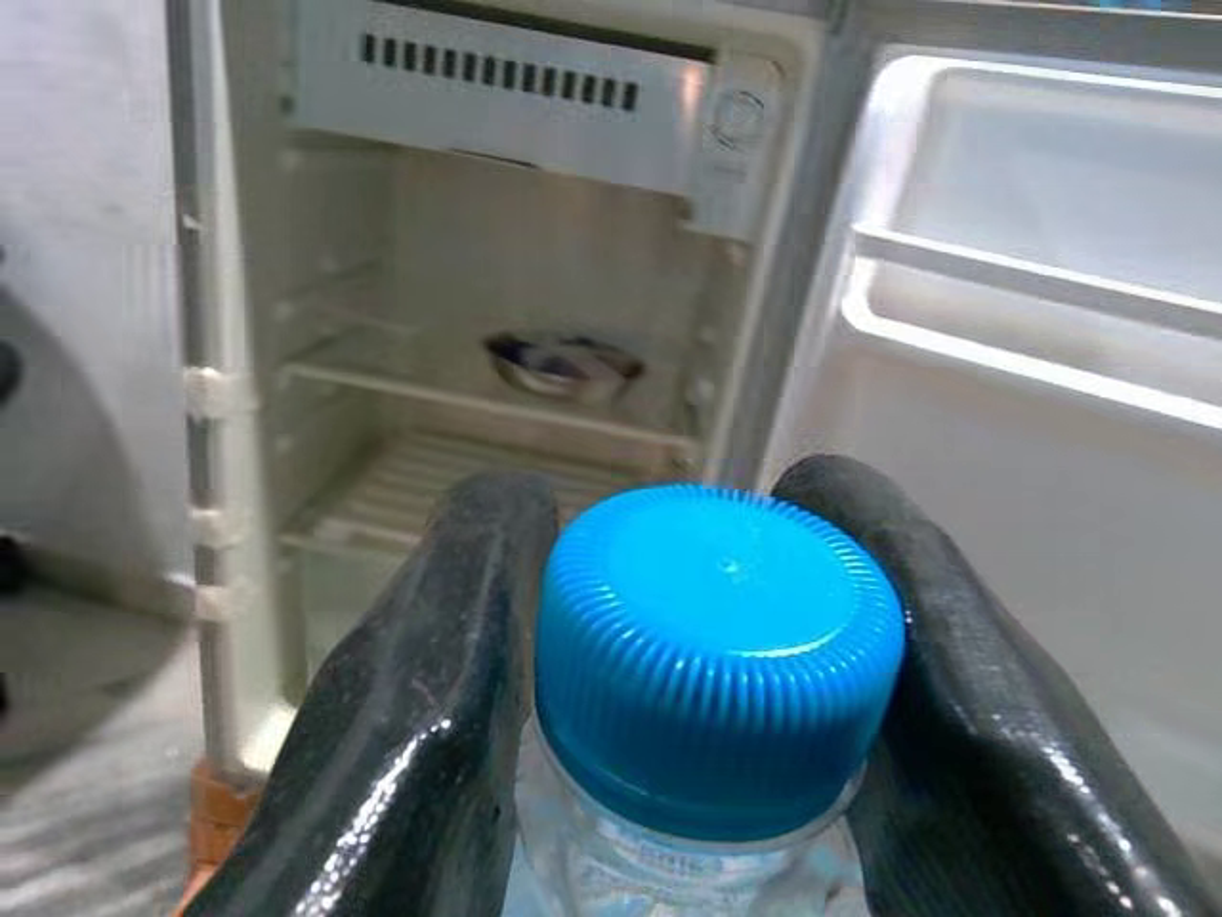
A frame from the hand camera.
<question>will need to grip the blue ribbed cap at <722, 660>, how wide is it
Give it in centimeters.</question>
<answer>3 cm.</answer>
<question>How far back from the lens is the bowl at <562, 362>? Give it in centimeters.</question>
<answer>77 cm.</answer>
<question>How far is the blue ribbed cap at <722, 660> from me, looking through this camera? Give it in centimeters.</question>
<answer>6 cm.</answer>
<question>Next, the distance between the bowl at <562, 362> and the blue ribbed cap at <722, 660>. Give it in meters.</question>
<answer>0.73 m.</answer>
